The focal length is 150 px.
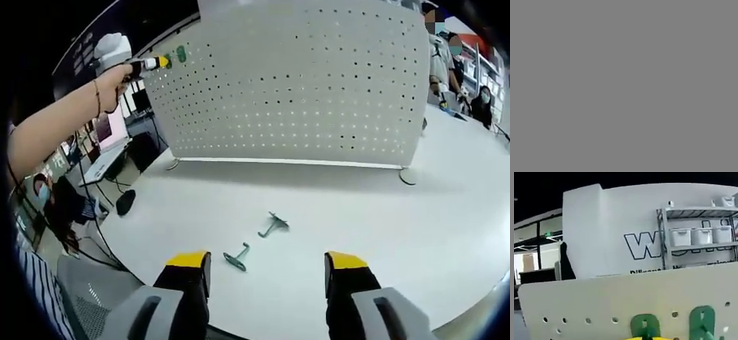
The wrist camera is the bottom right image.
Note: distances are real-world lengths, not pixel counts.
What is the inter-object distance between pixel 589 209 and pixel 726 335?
2.81m

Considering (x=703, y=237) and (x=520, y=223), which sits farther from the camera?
(x=520, y=223)

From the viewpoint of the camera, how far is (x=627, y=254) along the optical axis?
2.68 m

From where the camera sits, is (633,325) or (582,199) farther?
(582,199)

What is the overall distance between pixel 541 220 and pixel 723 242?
155.47 inches

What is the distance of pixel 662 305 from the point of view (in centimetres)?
11.9

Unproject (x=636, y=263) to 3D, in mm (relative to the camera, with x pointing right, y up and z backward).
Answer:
(189, -126, -2663)

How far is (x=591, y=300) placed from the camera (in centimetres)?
12.6

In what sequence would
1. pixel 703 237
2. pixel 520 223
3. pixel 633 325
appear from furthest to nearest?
1. pixel 520 223
2. pixel 703 237
3. pixel 633 325

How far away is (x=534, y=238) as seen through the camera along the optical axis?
3434mm

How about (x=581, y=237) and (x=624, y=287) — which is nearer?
(x=624, y=287)

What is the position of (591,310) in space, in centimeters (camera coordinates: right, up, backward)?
(-3.2, -4.7, -12.6)

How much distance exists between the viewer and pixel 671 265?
2104 millimetres

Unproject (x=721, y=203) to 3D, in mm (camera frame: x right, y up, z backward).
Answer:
(1611, 932, -2132)

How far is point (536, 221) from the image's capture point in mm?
3368

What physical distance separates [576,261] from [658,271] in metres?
2.62

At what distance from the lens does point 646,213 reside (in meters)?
2.68

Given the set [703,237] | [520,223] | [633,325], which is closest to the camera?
[633,325]

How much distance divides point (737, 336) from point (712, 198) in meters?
3.18

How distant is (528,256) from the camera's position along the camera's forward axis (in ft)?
11.40

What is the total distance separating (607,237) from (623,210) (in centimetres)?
56.8

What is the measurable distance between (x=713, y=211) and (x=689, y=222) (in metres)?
0.54

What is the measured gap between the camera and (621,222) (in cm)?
271.2
